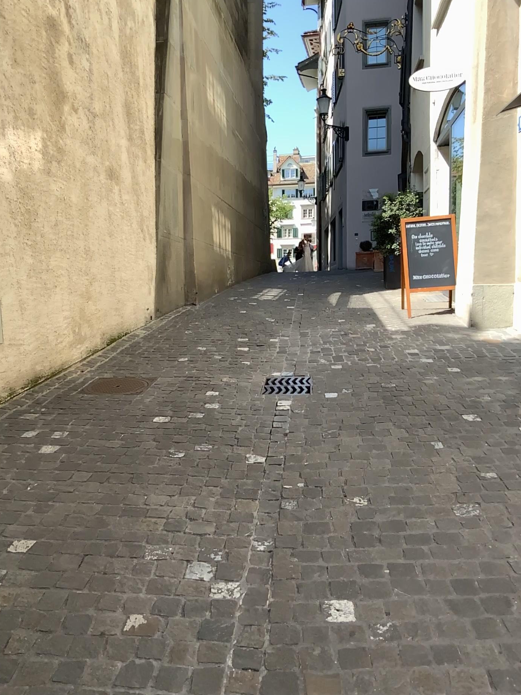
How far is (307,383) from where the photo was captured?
15.2ft

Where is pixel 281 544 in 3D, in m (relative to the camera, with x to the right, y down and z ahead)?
(0.09, 0.79, 2.43)

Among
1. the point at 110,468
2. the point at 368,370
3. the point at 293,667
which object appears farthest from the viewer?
the point at 368,370

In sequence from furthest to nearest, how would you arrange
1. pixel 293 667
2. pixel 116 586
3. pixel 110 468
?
pixel 110 468 → pixel 116 586 → pixel 293 667

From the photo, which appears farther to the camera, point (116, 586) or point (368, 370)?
point (368, 370)

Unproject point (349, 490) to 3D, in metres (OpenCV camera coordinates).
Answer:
(0.42, 0.68, 2.85)

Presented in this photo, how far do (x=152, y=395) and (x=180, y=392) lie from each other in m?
0.21

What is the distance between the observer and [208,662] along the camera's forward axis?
1.81 m

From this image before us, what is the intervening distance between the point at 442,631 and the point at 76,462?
2.04 metres

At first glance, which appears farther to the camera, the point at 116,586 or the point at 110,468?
the point at 110,468

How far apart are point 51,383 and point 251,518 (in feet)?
8.68

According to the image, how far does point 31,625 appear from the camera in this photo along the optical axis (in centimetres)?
196

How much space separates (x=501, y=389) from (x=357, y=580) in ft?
8.15

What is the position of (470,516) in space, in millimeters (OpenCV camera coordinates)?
(886, 712, 2541)

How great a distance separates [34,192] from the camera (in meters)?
4.55

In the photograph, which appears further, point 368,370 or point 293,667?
point 368,370

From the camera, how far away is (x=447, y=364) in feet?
16.1

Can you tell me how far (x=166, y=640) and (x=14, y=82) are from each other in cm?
406

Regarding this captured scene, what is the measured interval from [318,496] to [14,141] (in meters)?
3.32

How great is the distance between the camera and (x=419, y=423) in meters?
3.66

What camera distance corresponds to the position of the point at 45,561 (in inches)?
90.8

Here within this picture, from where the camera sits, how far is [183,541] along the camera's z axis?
96.3 inches

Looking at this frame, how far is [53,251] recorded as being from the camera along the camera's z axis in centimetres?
485
